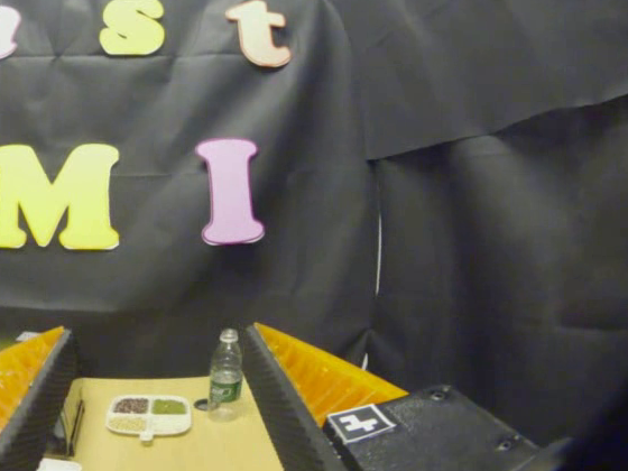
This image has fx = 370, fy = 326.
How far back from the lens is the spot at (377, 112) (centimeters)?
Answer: approximately 101.2 cm
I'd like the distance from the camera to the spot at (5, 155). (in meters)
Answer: approximately 0.632 m
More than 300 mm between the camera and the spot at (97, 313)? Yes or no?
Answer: yes
